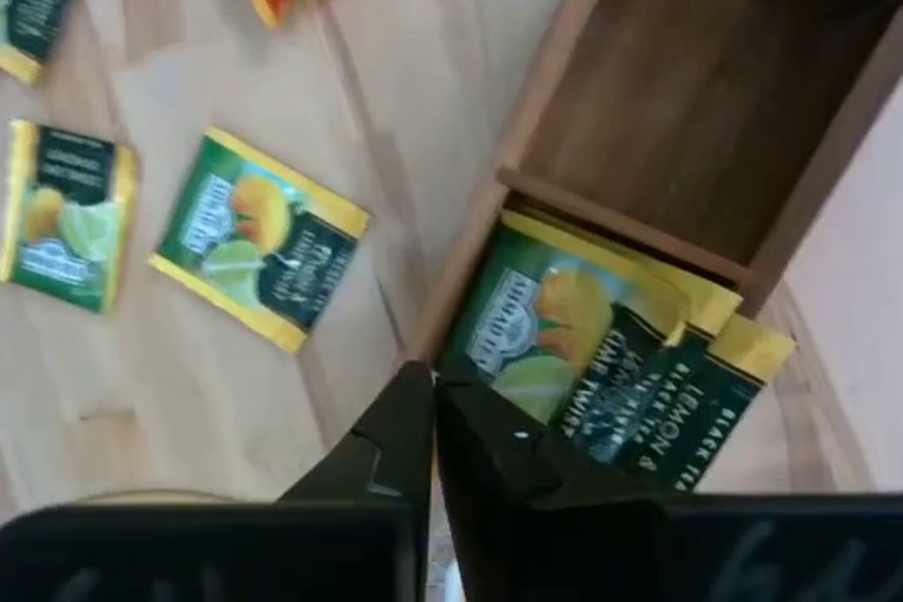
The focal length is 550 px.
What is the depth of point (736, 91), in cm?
16.4
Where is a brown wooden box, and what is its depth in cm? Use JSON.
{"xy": [701, 102], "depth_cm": 16.7}
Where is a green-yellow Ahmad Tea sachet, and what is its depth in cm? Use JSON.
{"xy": [260, 241], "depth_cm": 21.7}
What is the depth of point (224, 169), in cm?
21.7
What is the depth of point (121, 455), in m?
0.26
